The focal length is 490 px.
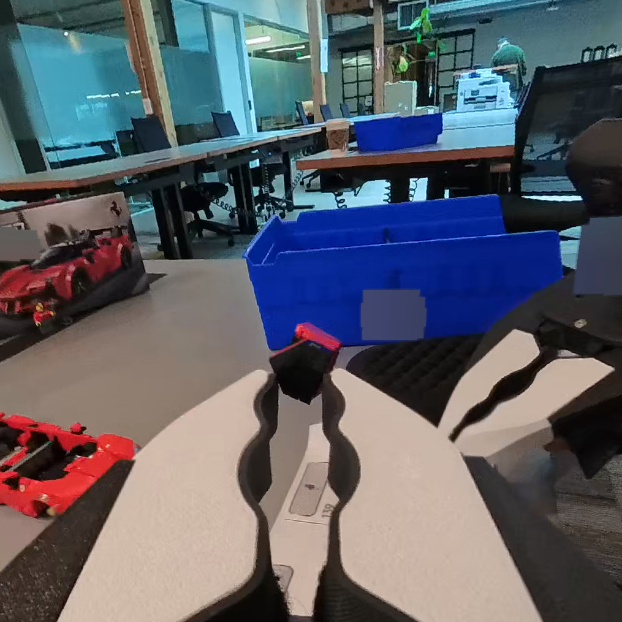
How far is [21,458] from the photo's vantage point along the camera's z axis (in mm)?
334

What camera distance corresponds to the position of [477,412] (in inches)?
10.25

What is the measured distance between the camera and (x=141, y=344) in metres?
0.566

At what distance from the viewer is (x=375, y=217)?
0.664 meters

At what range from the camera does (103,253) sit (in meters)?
0.715

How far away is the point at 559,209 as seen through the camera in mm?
2287
